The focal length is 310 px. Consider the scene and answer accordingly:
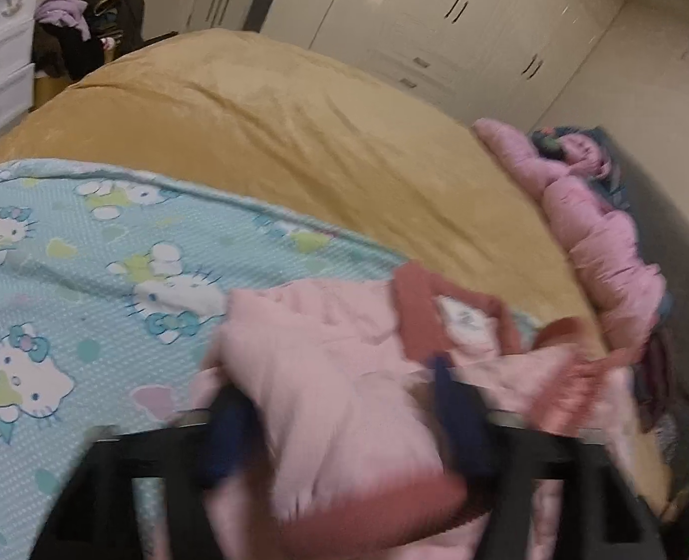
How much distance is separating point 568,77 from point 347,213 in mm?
2842

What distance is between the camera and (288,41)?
1.692 metres

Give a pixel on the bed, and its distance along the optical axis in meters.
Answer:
(298,131), 0.529 meters

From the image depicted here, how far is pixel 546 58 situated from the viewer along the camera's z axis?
160.4 centimetres

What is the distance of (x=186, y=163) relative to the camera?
1.158 ft

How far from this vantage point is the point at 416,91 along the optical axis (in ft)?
6.652

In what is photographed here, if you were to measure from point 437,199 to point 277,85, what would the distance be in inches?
19.70

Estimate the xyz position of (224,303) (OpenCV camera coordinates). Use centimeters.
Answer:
(-11.2, 2.2, 27.1)

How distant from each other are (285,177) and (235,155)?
0.084 meters

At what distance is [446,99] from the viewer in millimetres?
2058

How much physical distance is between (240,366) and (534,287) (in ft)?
2.248

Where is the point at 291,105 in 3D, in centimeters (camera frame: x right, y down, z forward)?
(-12.0, -39.0, 60.3)

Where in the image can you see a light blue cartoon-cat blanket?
(63, 275)

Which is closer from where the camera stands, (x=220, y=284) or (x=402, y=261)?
(x=220, y=284)

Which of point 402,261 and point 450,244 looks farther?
point 450,244

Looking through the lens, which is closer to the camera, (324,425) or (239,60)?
(324,425)

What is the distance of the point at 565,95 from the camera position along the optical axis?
178.2 cm

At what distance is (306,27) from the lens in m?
1.616

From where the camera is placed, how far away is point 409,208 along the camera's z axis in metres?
0.520
